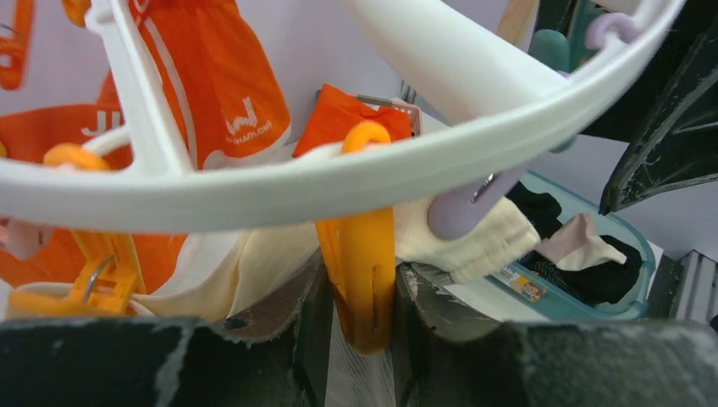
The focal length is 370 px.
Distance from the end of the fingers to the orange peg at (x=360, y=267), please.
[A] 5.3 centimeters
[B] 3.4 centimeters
[A]
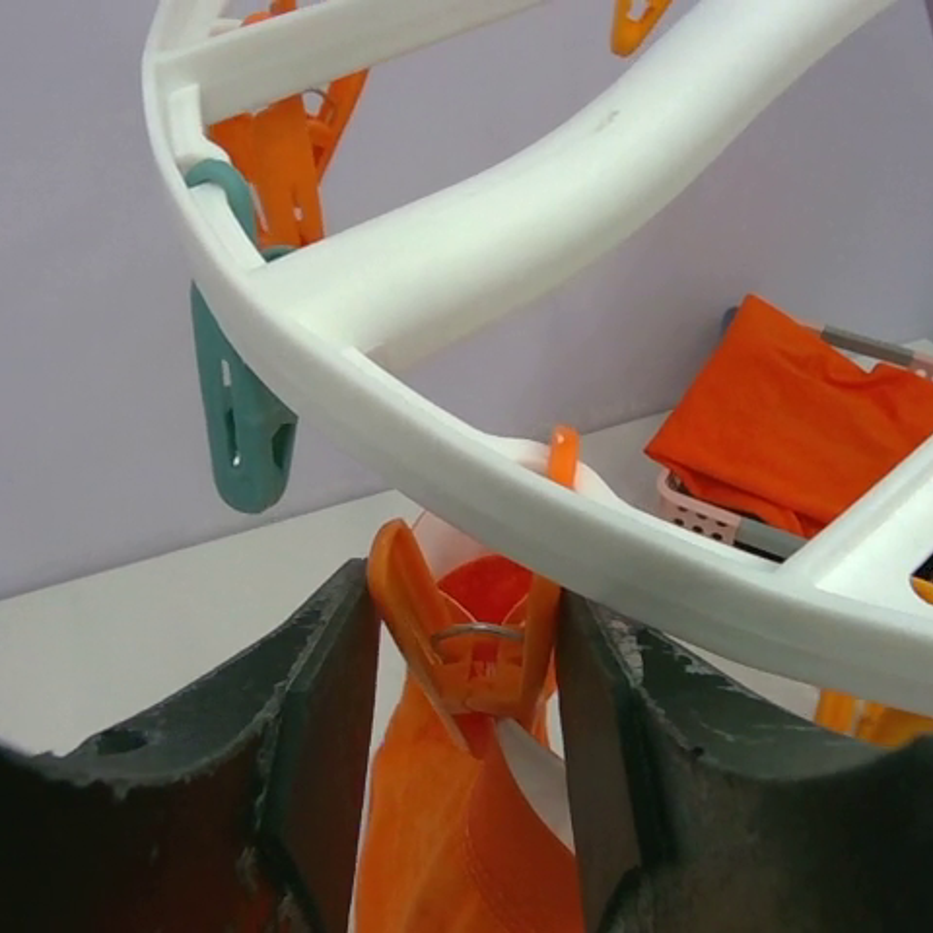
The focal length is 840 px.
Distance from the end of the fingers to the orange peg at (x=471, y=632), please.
1.8 centimeters
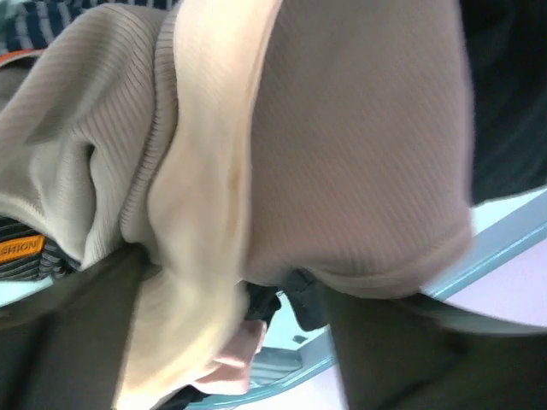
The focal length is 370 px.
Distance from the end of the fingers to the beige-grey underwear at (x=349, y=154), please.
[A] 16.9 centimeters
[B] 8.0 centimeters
[B]
